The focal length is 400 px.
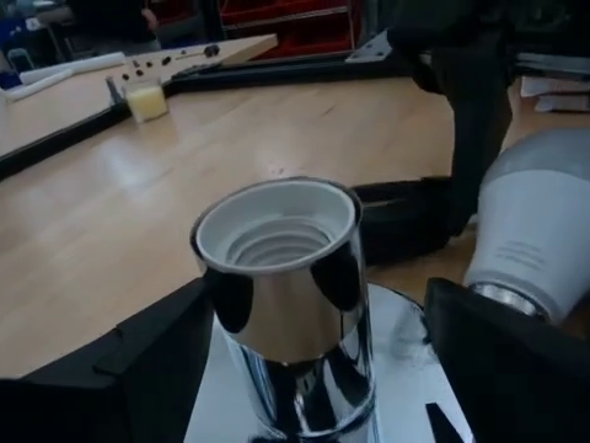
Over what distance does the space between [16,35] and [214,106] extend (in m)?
3.165

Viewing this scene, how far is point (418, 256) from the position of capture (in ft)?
0.632

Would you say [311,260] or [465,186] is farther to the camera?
[465,186]

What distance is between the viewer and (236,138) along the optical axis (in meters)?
0.379

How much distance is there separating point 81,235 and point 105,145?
208mm

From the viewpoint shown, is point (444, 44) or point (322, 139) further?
point (322, 139)

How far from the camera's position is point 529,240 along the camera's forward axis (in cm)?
13.2

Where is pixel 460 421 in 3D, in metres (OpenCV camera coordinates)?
(0.046, 0.056, 0.111)

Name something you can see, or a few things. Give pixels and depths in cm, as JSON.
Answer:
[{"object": "bulb", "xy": [556, 228], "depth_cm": 13.1}, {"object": "yellowish ball", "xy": [145, 101], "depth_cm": 48.6}]

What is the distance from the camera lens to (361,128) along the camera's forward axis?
34.5cm

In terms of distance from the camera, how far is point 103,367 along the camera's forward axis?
60 millimetres

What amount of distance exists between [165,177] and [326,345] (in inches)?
10.58

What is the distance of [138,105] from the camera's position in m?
0.485

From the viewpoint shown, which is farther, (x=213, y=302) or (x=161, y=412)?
(x=213, y=302)

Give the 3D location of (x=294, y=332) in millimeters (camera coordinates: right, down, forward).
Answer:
(0, 26, 92)

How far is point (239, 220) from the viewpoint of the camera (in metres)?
0.104

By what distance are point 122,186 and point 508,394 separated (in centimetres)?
32.3

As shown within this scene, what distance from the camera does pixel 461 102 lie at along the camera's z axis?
18.0cm
